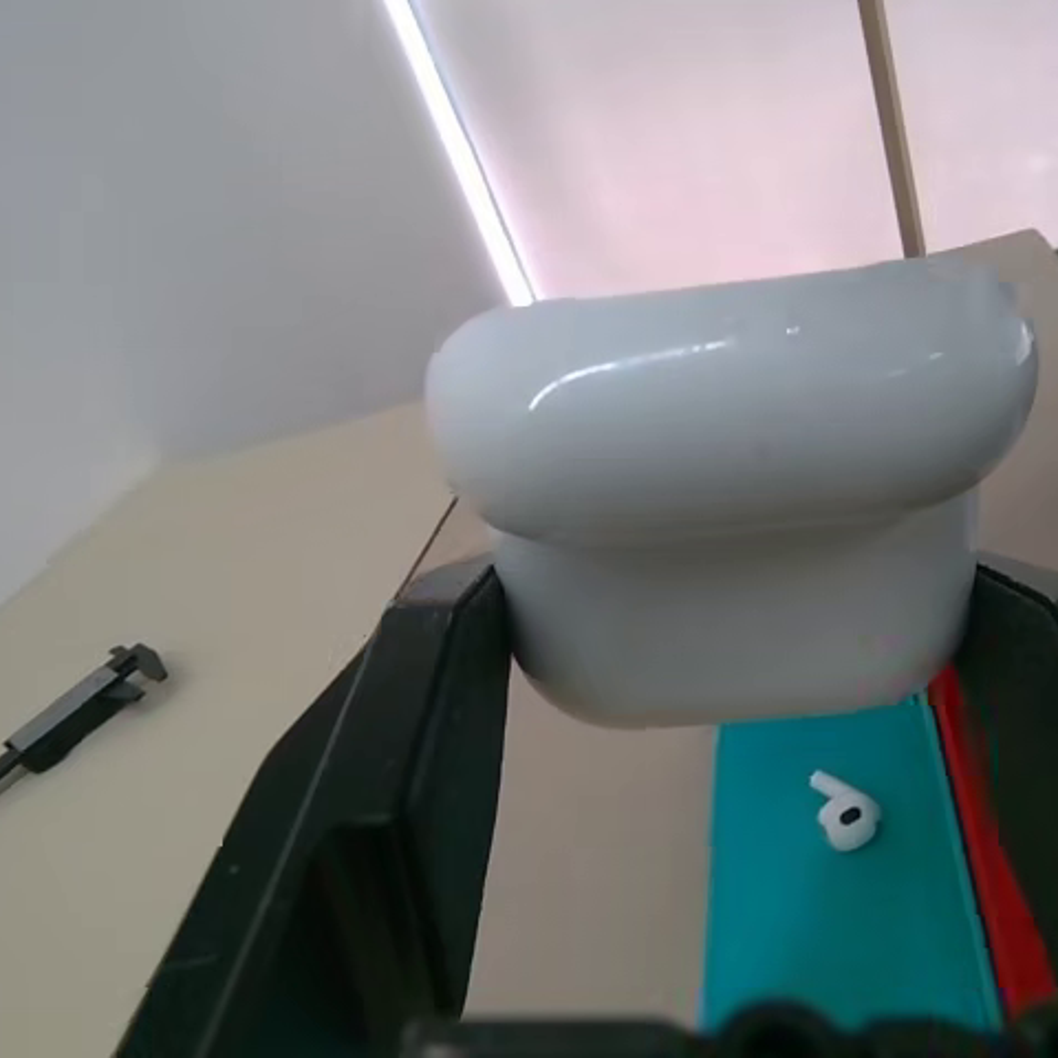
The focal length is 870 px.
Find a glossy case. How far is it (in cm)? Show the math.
Pixel: (735, 508)
Opposite edges: (489, 528), (991, 472)
Span in the image = √((991 − 489)² + (528 − 472)²) = 505 px
Physical span ≈ 4.3 cm
Distance = focal length × physical span / span in the image = 870 × 4.3 / 505 = 7.4 cm
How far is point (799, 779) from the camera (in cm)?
26.3
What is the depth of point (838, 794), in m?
0.244
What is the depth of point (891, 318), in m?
0.069
